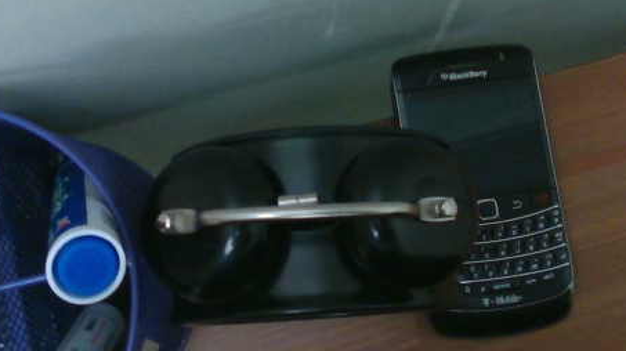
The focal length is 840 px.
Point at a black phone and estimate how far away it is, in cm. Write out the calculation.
Position in the image: (476, 96)
Endpoints: (459, 49), (509, 332)
Apparent size = √((509 - 459)² + (332 - 49)²) = 287 px
Real size ≈ 11.0 cm
Distance from the camera = focal length × real size / apparent size = 840 × 11.0 / 287 = 32.2 cm
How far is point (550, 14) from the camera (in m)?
0.385
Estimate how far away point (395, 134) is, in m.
0.245
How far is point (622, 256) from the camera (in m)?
0.332
